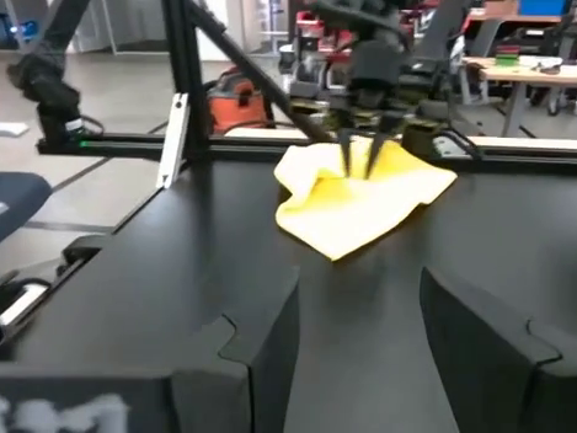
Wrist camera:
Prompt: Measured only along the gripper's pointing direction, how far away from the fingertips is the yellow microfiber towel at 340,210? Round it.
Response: 36 centimetres.

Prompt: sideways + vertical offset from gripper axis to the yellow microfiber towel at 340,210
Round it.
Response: Right 1 centimetre, down 11 centimetres.

